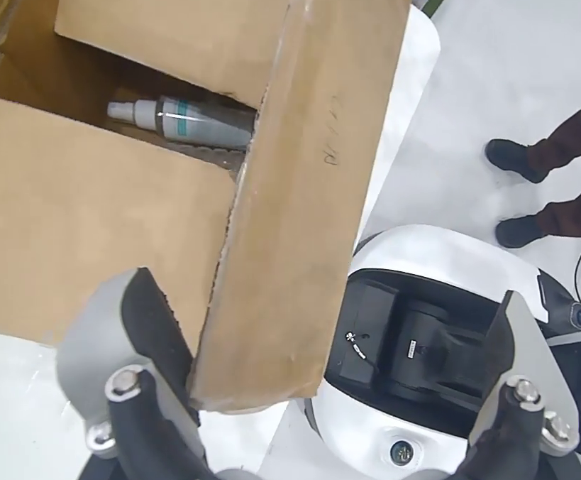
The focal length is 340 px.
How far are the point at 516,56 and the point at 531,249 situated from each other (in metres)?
0.79

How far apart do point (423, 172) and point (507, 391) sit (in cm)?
119.5

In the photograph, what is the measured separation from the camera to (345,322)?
779 millimetres

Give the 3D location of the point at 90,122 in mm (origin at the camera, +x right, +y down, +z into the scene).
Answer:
(-187, -109, 347)

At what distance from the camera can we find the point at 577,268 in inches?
47.30

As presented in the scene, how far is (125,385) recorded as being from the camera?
7.7cm

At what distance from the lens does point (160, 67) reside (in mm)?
265

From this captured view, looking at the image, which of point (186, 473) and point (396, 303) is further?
point (396, 303)

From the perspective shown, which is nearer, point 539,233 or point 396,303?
point 396,303

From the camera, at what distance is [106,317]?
3.57 inches

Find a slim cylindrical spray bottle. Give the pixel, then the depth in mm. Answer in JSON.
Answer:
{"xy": [192, 121], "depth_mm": 348}

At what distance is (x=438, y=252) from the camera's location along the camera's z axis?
74.8 centimetres

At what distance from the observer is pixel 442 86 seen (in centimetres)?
124.0

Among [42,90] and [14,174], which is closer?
[14,174]

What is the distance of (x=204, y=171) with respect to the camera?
213 millimetres

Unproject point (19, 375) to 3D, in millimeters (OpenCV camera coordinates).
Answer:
(-252, 124, 320)

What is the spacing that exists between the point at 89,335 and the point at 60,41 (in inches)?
10.83

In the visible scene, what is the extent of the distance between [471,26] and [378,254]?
115.7 centimetres
